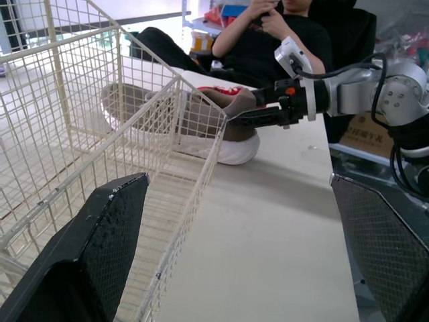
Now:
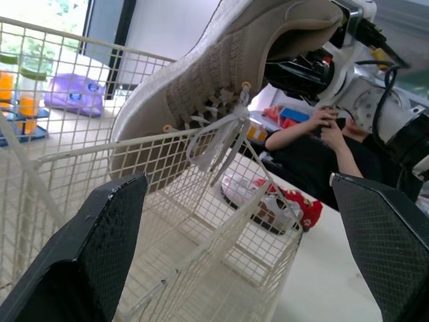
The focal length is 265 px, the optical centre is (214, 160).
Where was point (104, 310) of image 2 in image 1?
on the gripper
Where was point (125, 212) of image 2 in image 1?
on the gripper
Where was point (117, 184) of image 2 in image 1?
on the gripper
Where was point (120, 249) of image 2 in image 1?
on the gripper
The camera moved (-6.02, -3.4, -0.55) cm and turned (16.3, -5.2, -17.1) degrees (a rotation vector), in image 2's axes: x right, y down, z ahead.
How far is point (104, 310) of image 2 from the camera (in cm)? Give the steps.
Same point in image 1: it moves with the camera, so can't triangulate
Depth by eye: about 6.4 cm
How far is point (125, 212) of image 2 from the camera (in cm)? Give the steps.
Same point in image 1: it moves with the camera, so can't triangulate
Depth by eye: about 7.7 cm
